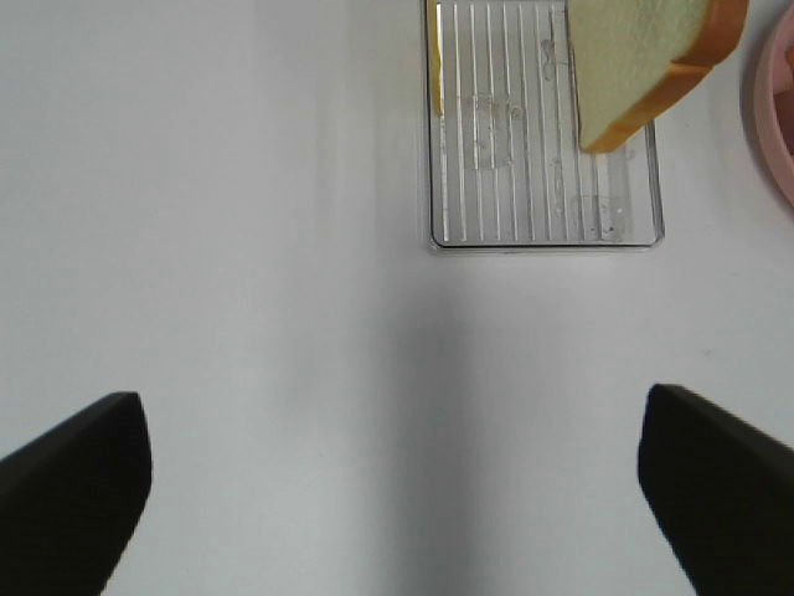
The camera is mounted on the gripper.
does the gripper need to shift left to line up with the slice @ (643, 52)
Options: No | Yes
No
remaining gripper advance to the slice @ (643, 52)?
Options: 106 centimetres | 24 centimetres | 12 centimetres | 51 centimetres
24 centimetres
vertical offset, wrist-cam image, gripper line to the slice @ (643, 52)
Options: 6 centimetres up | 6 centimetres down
6 centimetres up
